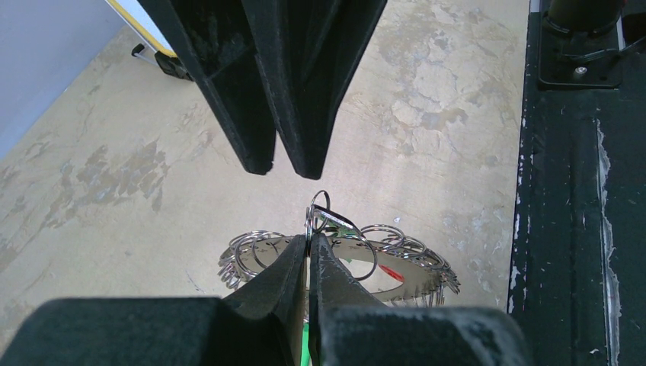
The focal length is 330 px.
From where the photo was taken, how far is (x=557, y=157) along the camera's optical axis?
0.294 m

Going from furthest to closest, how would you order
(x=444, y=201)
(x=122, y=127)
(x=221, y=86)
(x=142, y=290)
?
(x=122, y=127) → (x=142, y=290) → (x=444, y=201) → (x=221, y=86)

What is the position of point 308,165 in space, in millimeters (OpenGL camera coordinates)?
(-7, 8, -117)

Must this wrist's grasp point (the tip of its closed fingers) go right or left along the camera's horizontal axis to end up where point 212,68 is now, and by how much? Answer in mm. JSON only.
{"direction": "left", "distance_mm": 31}

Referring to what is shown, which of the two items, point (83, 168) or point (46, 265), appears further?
point (83, 168)

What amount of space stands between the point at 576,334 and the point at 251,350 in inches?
10.56

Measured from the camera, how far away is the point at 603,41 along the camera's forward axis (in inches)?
13.27

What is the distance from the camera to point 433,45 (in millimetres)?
409

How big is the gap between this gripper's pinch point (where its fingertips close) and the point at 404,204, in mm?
180

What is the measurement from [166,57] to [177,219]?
0.833 feet

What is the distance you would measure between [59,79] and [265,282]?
71.3cm

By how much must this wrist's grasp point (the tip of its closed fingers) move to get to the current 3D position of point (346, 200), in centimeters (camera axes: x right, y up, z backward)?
(2.7, 1.1, -17.8)

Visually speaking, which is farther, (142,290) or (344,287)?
(142,290)

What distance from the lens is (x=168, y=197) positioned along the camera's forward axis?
1.248 feet

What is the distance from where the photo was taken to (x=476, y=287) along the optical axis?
259 millimetres

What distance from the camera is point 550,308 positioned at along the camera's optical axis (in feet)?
0.780

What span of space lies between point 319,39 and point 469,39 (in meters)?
0.371

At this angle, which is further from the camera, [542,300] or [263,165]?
[542,300]

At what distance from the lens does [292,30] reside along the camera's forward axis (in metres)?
0.093

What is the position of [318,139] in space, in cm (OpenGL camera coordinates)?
(-0.3, 1.7, -11.9)

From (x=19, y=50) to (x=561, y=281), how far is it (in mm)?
791

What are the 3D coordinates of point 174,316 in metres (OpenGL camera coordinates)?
(-0.015, -0.013, -0.032)

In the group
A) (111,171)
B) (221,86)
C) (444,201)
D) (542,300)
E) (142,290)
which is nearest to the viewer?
(221,86)

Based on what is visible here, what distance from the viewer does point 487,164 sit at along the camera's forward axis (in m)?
0.311

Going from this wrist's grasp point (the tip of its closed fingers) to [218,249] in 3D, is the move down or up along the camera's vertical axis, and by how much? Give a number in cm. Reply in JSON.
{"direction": "down", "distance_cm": 3.9}

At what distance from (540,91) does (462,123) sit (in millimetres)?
87

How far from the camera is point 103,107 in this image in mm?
504
